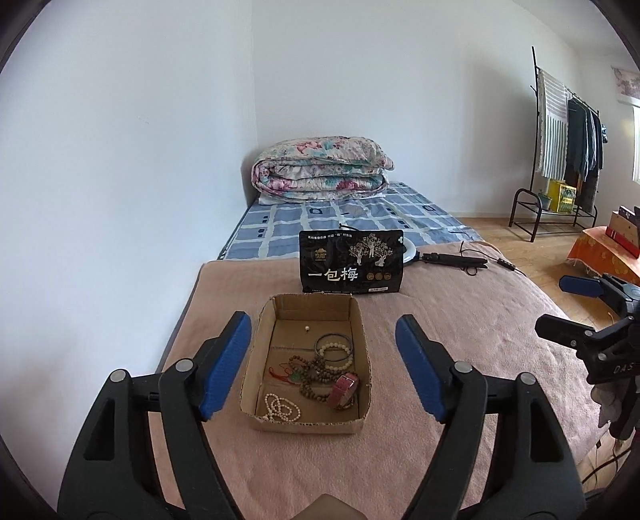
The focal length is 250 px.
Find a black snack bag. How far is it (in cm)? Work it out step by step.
Pixel: (339, 261)
Opposite edges: (300, 261), (402, 261)
Span in the image = 402 - 300 = 102 px
Actual span: about 23.2 cm
Depth = focal length * actual span / span in the image = 250 * 23.2 / 102 = 56.9 cm
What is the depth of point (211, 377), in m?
0.073
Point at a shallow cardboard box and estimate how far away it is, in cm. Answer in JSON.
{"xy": [281, 336], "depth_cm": 45.1}
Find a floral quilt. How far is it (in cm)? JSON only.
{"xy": [316, 169], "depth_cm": 120.9}
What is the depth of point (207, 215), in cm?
71.6
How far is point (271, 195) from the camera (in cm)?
123.0
